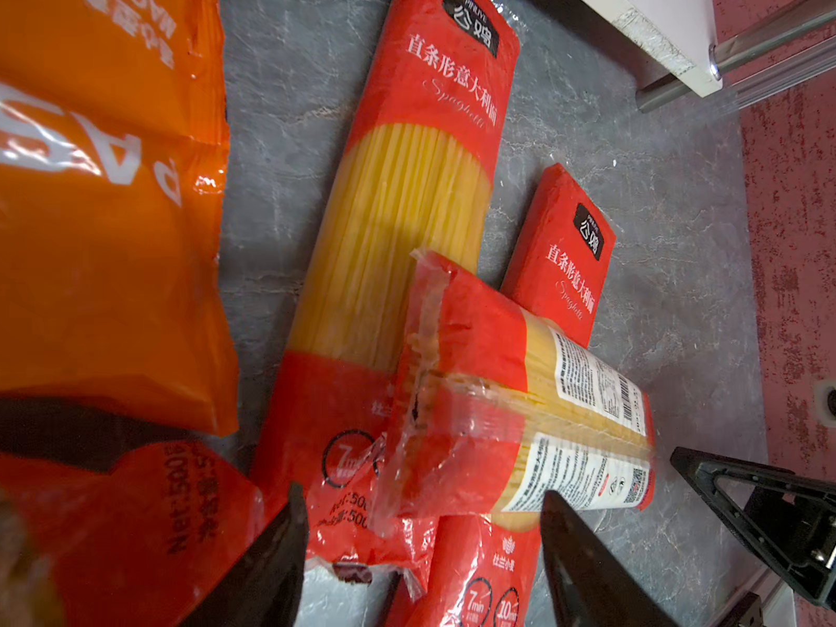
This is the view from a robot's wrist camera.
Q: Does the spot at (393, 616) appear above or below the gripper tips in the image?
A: below
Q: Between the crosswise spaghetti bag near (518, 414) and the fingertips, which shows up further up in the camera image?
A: the crosswise spaghetti bag near (518, 414)
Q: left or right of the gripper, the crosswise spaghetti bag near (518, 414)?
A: right
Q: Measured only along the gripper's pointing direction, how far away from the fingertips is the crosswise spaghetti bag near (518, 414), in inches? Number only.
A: 1.6
